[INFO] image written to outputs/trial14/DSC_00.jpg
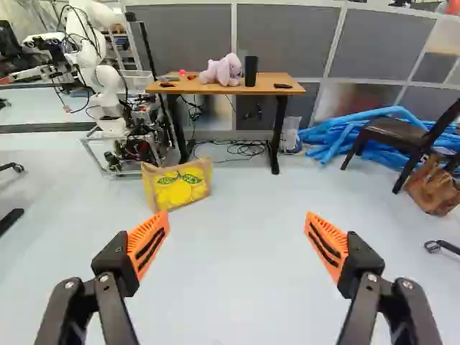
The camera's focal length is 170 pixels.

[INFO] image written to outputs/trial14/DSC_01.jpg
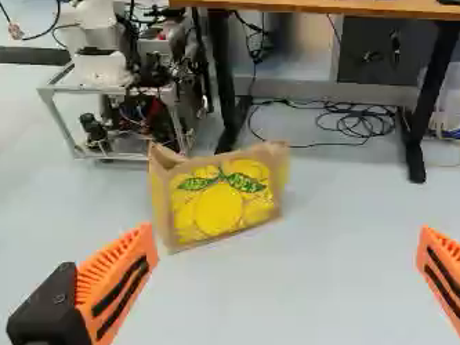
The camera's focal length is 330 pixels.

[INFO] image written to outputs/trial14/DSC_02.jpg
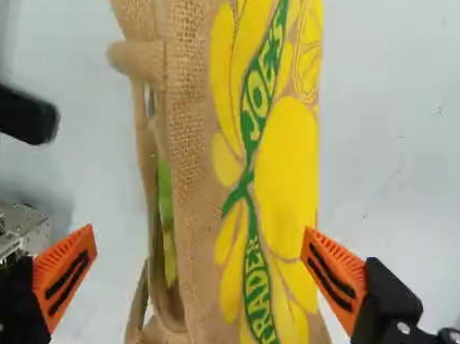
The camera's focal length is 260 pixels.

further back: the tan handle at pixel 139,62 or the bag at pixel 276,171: the bag
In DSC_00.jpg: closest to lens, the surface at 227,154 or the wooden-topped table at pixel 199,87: the wooden-topped table at pixel 199,87
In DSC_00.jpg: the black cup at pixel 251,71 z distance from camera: 44.9 inches
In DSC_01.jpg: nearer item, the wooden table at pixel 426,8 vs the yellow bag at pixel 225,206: the wooden table
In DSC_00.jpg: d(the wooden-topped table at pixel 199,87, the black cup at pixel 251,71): 14.2 inches
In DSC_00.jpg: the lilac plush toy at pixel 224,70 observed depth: 43.8 inches
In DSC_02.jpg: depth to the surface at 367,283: 5.1 inches
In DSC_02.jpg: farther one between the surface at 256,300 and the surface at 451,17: the surface at 451,17
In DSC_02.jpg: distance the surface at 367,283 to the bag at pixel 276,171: 5.3 inches
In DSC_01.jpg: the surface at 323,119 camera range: 67.9 inches
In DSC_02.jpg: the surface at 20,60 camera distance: 14.4 inches
